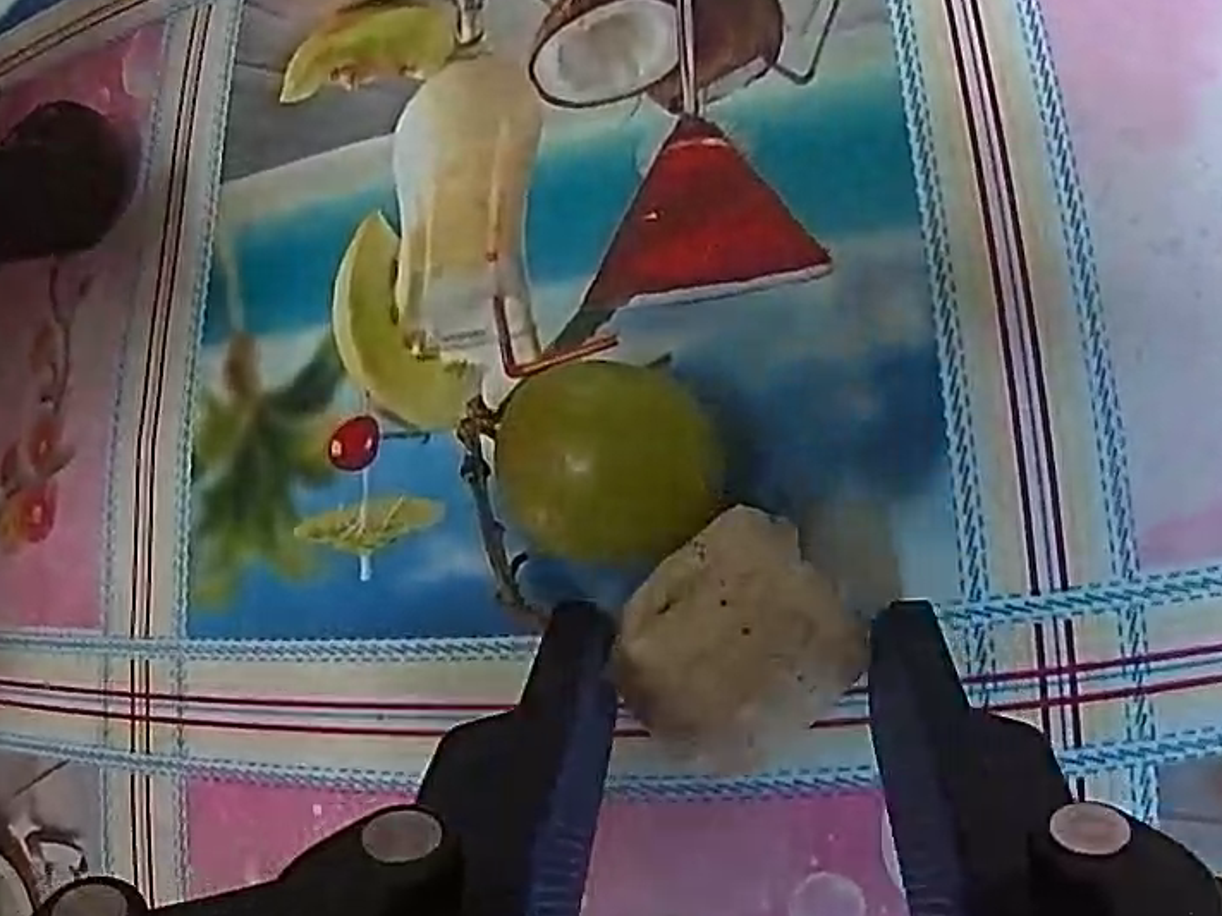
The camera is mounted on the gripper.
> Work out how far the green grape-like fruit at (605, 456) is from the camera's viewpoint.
12.2 centimetres
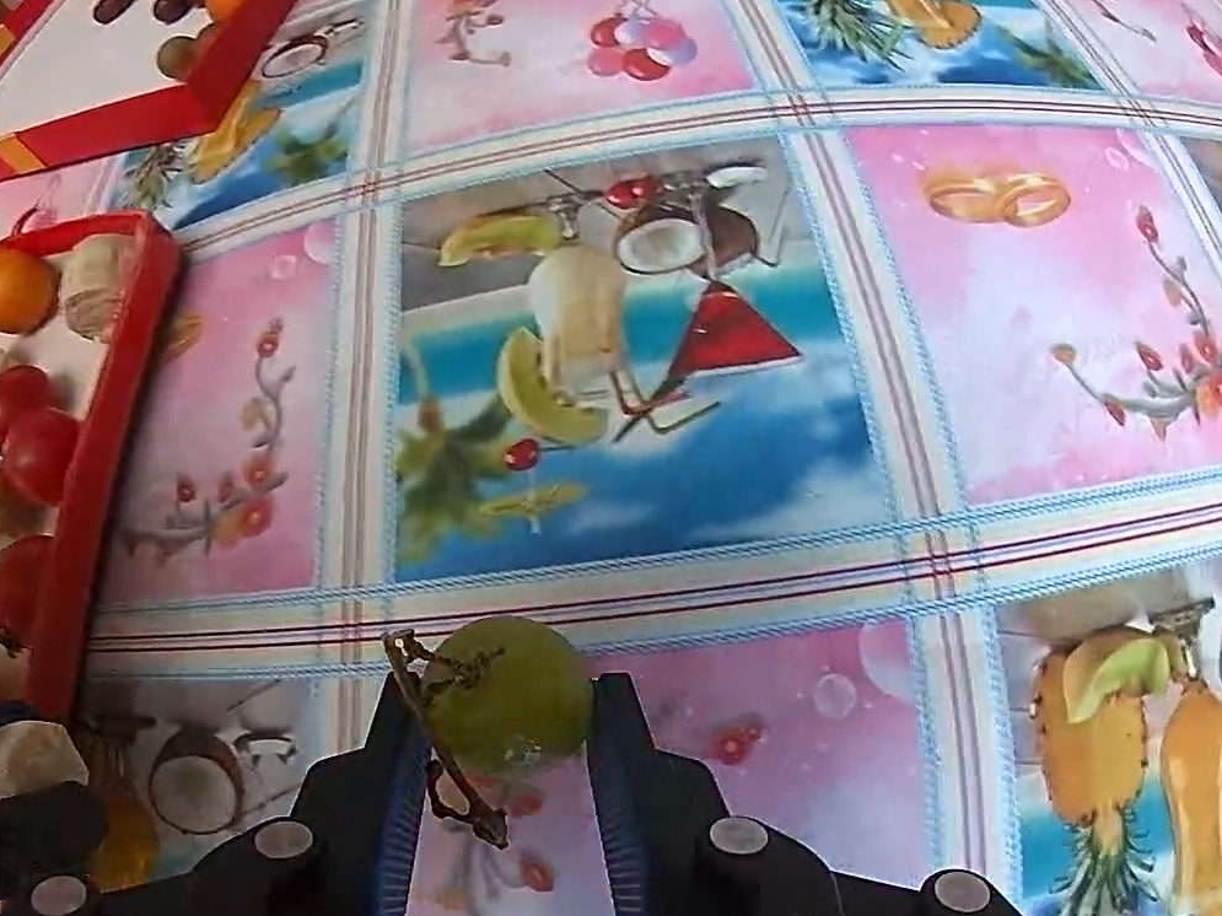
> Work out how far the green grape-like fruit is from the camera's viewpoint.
10.4 centimetres
